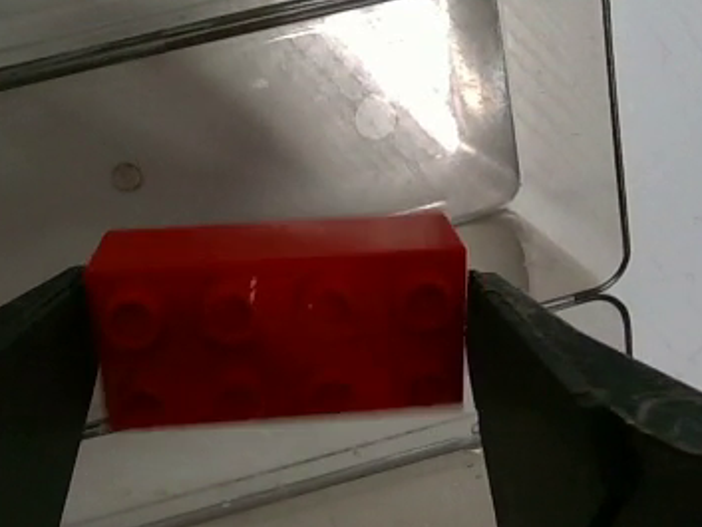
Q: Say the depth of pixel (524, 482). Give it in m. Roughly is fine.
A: Estimated at 0.11 meters.
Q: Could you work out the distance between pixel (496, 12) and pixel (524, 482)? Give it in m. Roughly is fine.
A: About 0.15 meters apart.
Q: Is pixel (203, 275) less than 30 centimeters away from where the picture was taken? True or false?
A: True.
